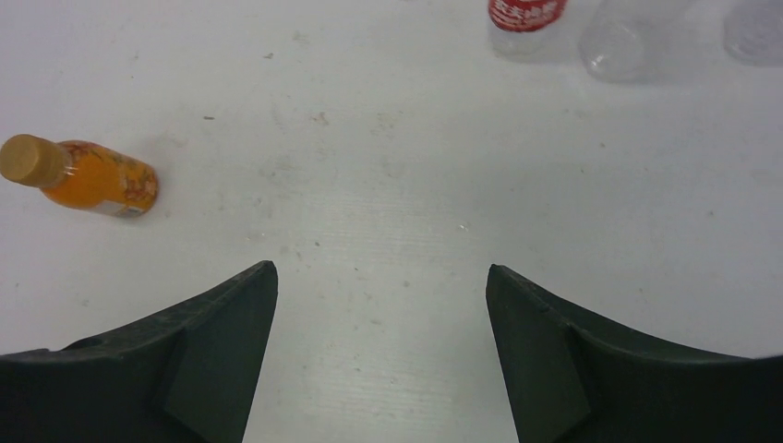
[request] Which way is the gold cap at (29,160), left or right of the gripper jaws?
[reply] left
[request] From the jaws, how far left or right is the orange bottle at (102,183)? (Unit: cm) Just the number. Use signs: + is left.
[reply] +25.4
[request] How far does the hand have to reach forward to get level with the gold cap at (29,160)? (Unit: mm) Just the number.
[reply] 154
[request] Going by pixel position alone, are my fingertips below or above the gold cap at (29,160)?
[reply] below
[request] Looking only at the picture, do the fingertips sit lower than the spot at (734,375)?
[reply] no
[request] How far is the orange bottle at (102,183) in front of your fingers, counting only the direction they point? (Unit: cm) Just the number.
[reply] 17.4
